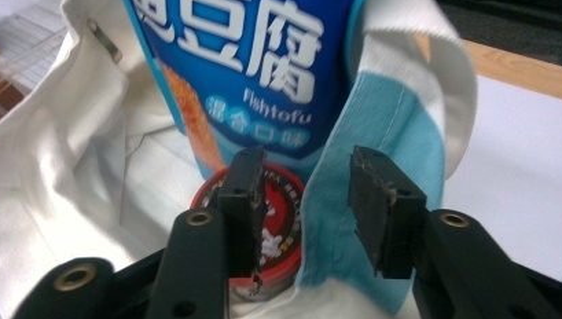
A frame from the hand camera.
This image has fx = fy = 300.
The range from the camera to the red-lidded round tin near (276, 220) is 0.148 meters.
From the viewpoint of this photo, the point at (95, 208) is 0.193 meters away.
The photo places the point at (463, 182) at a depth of 0.246 meters.
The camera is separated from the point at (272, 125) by 0.148 meters.
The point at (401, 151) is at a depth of 0.121 meters.
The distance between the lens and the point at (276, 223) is 0.148 meters.
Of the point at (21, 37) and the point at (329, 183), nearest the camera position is the point at (329, 183).
